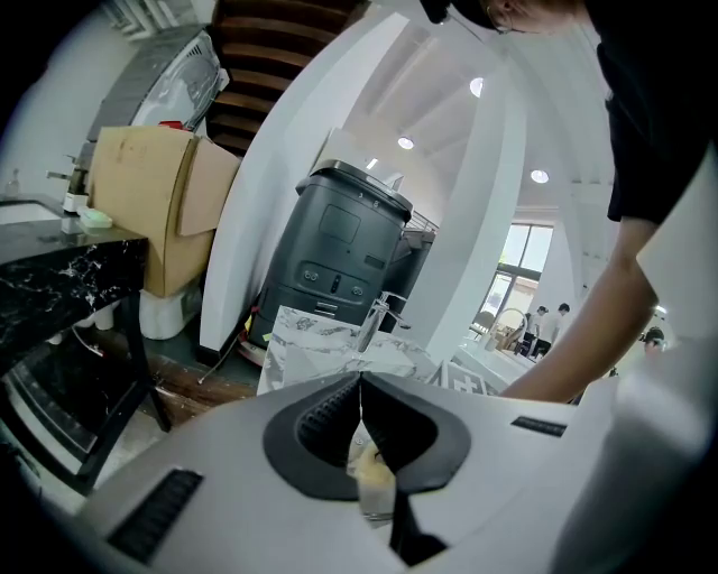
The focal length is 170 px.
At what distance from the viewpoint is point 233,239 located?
508mm

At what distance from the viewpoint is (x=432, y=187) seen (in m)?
4.392

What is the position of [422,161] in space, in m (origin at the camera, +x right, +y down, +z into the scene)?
(1.892, -3.764, 4.149)

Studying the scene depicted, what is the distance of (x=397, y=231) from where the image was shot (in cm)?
81.0

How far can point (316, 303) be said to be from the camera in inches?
28.95

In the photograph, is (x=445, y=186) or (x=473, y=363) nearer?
(x=473, y=363)

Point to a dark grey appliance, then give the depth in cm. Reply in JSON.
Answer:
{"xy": [343, 252], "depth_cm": 71.6}

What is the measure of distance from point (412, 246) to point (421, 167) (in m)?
4.803

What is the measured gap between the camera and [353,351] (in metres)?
0.420

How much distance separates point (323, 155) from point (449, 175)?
15.221ft

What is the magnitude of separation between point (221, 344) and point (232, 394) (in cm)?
22.2

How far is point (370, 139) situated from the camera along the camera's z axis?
3.736 meters

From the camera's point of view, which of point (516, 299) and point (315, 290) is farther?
point (516, 299)

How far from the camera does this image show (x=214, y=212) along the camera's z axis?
430 mm

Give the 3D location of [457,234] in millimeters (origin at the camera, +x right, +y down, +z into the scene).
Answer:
(410, -225, 628)

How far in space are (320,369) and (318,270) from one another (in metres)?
0.435

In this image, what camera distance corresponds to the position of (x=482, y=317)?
8.072 feet

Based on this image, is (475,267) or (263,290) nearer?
(475,267)
